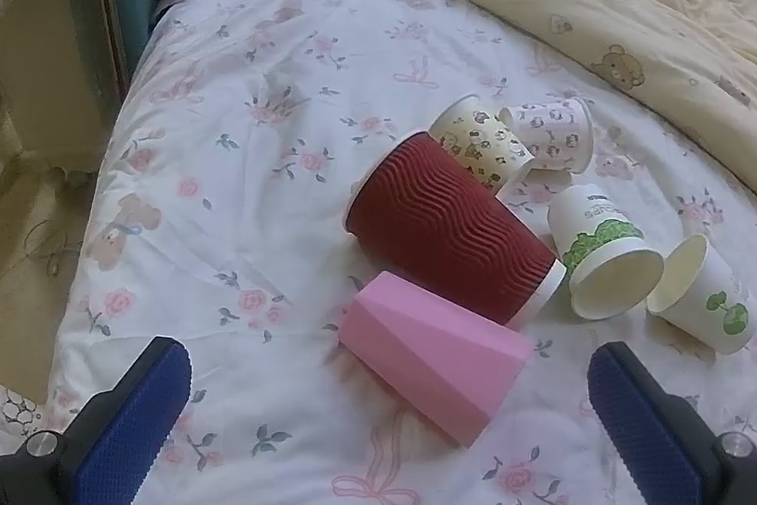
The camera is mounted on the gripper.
the pink faceted cup @ x=434, y=368 to the cream bear-print duvet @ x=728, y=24 dist: 819 millimetres
the floral bed sheet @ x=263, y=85 to the red ribbed cup @ x=453, y=226 dist: 257 millimetres
the pink faceted cup @ x=434, y=368_width: 59 millimetres
viewer distance to the floral bed sheet: 430 millimetres
viewer distance to the cream bear-print duvet: 628 millimetres
